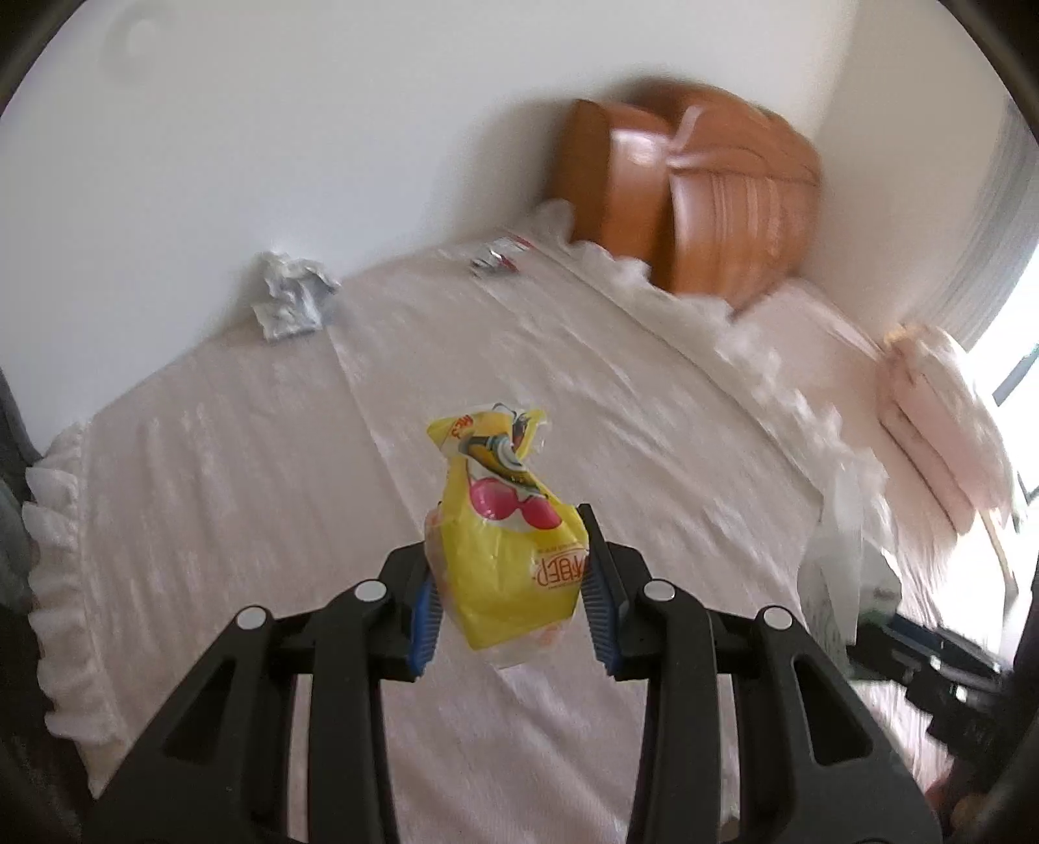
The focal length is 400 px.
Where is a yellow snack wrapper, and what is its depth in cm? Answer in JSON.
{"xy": [506, 552], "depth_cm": 8.0}
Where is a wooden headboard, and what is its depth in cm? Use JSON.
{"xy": [690, 180], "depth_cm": 47.9}
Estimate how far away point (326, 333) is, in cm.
33.6
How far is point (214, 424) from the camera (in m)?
0.26
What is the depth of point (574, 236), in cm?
46.7
